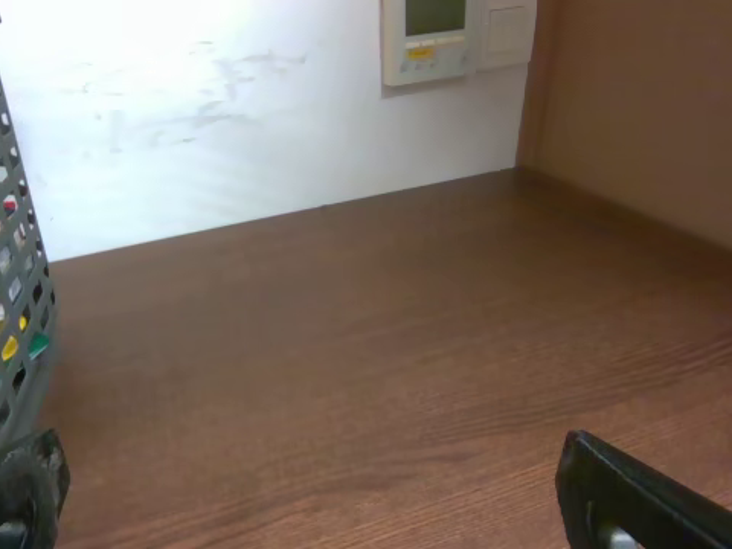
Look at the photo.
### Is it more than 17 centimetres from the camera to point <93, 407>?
Yes

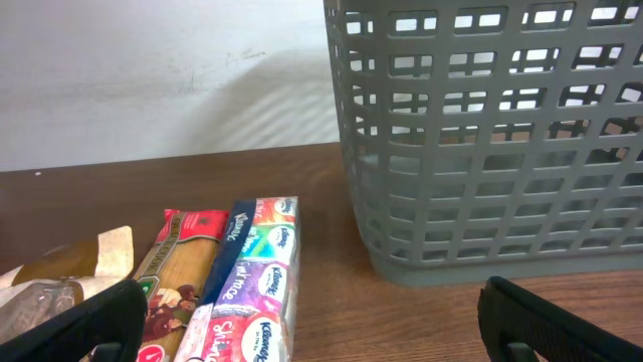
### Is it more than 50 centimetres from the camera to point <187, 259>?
No

